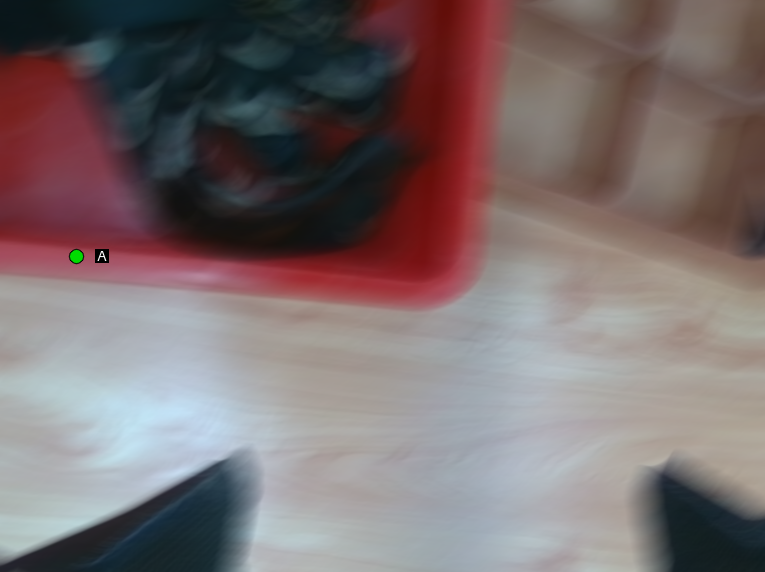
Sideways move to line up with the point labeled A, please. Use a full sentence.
In the left-right direction, the point labeled A is displaced from the claw by 15.2cm left.
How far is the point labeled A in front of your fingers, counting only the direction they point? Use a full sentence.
The fingertips would come level with the point labeled A after a forward move of 13.7cm.
